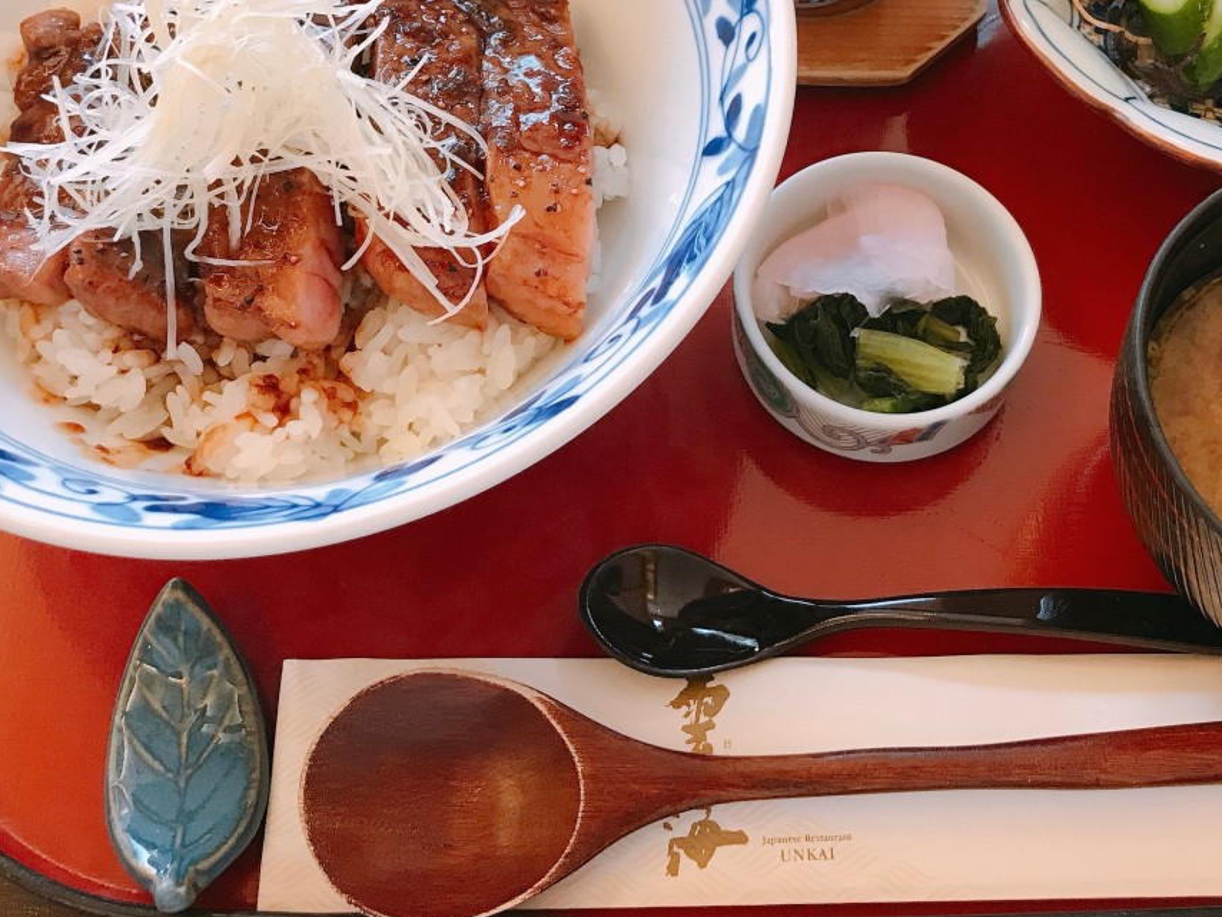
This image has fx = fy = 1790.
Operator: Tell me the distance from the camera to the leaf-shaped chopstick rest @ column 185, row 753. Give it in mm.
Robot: about 313 mm
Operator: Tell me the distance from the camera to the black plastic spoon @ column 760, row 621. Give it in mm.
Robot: about 329 mm
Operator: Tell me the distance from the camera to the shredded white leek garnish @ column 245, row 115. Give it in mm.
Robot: about 341 mm
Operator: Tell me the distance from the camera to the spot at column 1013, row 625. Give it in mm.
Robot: about 325 mm
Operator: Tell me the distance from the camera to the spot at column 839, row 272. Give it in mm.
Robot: about 357 mm
